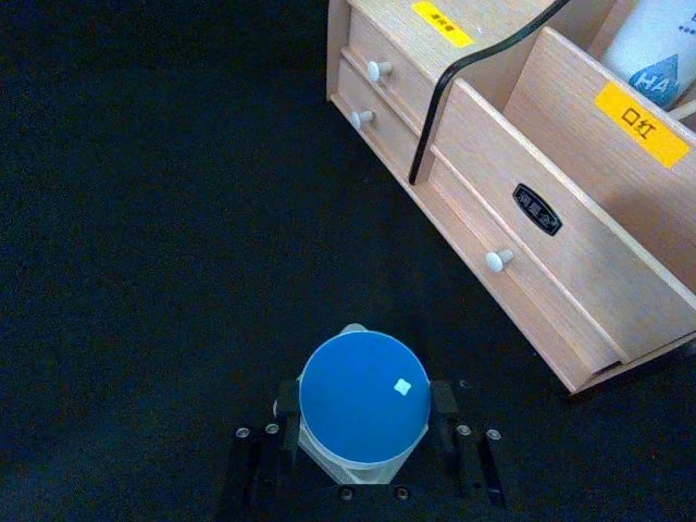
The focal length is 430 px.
Operator: The round blue lid at <361, 398> or pixel <283, 506>: which one is farther away from the camera?
Robot: round blue lid at <361, 398>
Operator: What's the distance between the round blue lid at <361, 398> and pixel <289, 158>? Use inches.
Robot: 7.9
Operator: How far is pixel <371, 405> located from pixel <283, 506>? Use inches.
Robot: 2.2
Operator: Give me the direct distance from pixel <32, 87> to pixel <668, 191>. Use inches.
Robot: 16.8
Operator: Tell me the distance from the viewpoint to pixel <212, 245>. Use inches.
Robot: 10.4
Operator: Could you estimate how far pixel <449, 227> is from the camera? Use inches.
Robot: 10.9
